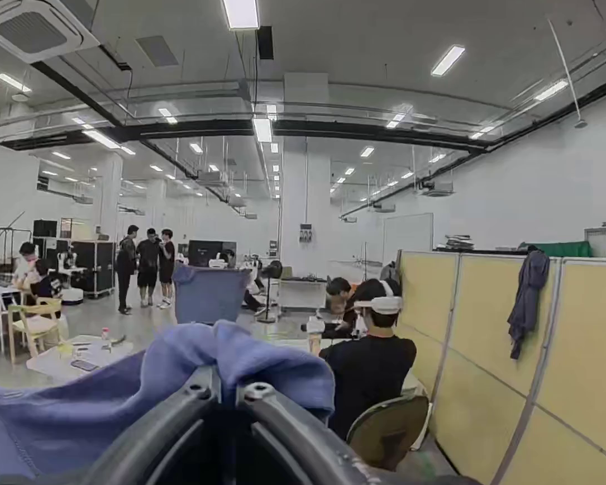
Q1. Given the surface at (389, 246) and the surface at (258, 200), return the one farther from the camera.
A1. The surface at (258, 200).

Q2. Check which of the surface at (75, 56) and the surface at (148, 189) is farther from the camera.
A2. The surface at (148, 189).

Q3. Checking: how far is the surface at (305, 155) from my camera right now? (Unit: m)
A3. 6.51 m.

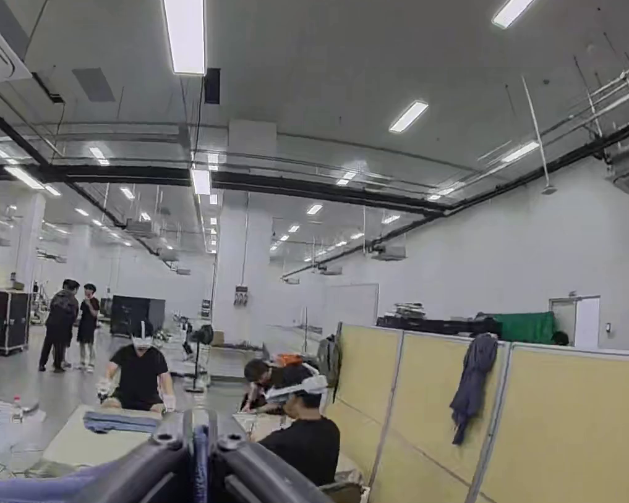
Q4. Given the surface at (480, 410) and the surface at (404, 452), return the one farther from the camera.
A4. The surface at (404, 452).

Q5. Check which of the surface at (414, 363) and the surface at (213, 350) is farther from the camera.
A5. The surface at (213, 350).

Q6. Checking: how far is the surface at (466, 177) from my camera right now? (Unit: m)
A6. 8.28 m.

